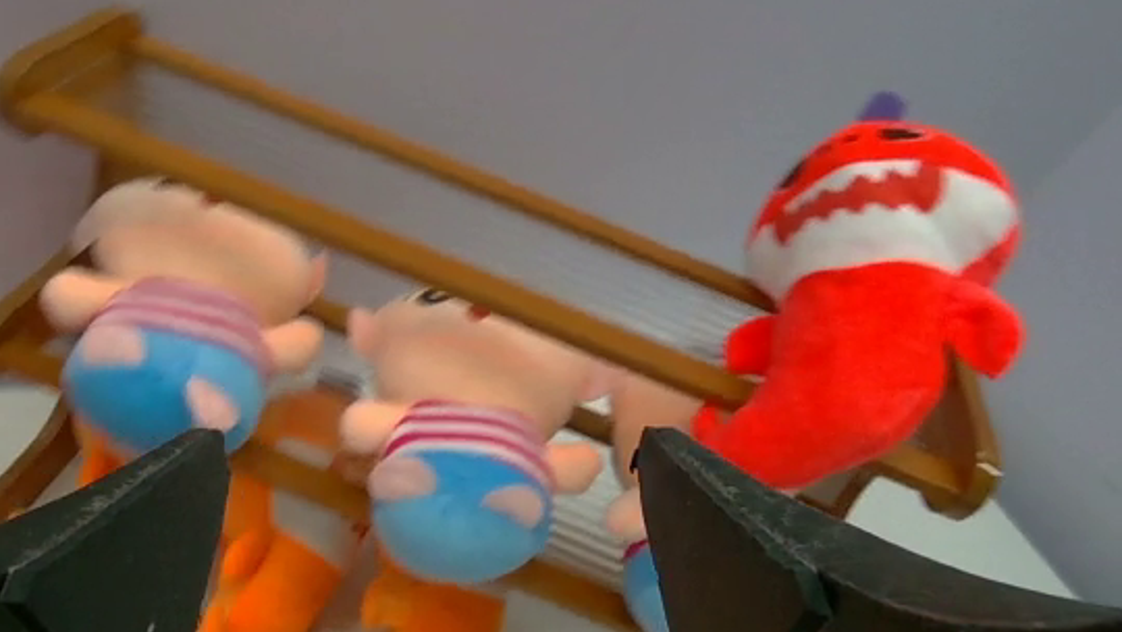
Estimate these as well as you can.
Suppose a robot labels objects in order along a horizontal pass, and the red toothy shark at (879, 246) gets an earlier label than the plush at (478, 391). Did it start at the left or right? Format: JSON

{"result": "right"}

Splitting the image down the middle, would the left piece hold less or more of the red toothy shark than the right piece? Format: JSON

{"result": "less"}

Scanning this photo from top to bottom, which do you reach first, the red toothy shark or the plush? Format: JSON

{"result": "the red toothy shark"}

